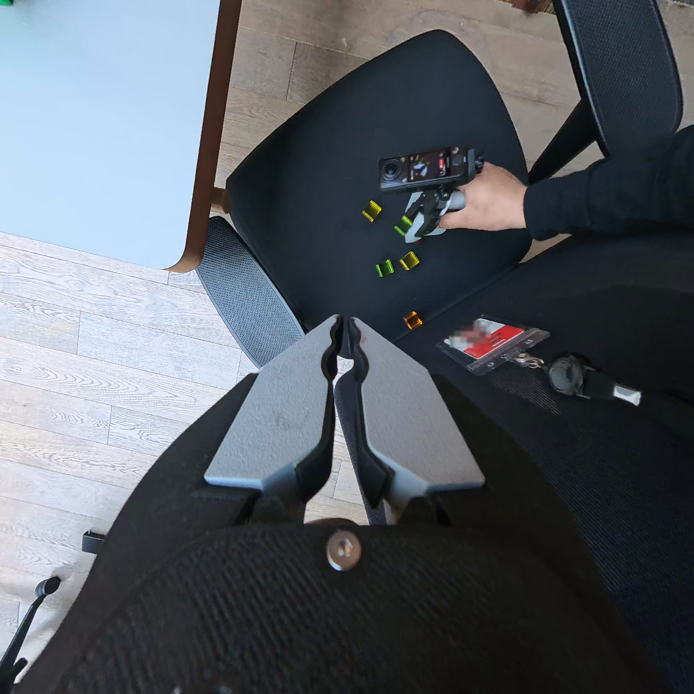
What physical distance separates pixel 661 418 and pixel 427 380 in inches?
8.11

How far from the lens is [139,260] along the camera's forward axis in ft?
0.863

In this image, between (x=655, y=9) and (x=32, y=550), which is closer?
(x=655, y=9)

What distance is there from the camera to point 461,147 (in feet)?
1.146

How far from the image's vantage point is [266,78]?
91.9 cm

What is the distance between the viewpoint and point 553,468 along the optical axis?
0.665ft

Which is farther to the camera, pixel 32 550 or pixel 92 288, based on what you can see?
pixel 32 550

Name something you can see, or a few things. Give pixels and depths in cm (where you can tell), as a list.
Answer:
- floor (94, 375): 109.4 cm
- green cube (403, 225): 54.4 cm
- red card (492, 343)
- pale blue table (94, 112): 24.6 cm

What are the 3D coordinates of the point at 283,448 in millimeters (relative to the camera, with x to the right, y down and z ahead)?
(-15, 25, 71)

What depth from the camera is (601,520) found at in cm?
17.2

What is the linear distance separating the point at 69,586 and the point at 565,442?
1.941 meters

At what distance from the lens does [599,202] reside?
0.313 metres

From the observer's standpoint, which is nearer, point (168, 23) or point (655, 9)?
point (168, 23)

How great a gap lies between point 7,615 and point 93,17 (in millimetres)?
2192

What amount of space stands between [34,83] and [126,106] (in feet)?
0.261

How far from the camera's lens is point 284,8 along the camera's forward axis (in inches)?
34.90

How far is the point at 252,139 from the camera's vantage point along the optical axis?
3.114 feet

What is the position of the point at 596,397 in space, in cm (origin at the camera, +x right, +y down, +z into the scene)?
(18.3, 3.7, 21.4)
